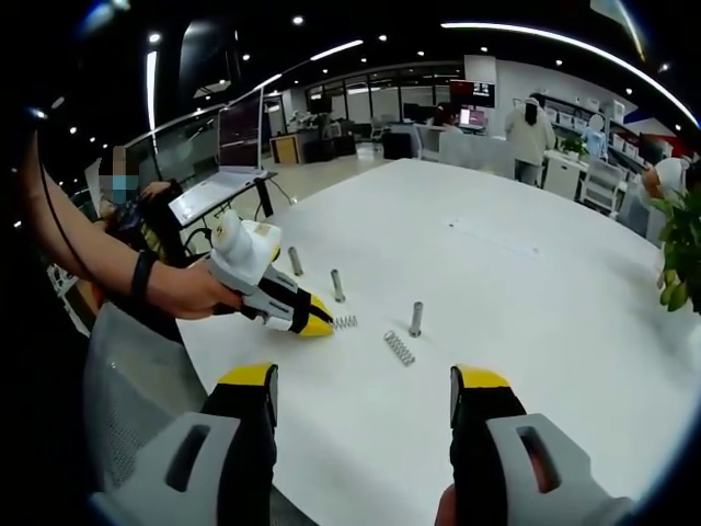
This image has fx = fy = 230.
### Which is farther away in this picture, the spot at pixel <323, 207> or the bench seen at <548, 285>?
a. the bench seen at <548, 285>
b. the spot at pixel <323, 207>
b

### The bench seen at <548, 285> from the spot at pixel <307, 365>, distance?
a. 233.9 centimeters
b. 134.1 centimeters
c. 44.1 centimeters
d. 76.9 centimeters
c

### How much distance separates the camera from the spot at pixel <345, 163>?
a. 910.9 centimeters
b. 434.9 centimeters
b

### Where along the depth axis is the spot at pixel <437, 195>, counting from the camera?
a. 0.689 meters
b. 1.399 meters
a

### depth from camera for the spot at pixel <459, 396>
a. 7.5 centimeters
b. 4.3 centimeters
a

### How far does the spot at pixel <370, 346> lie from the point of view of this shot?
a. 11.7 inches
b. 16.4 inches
a

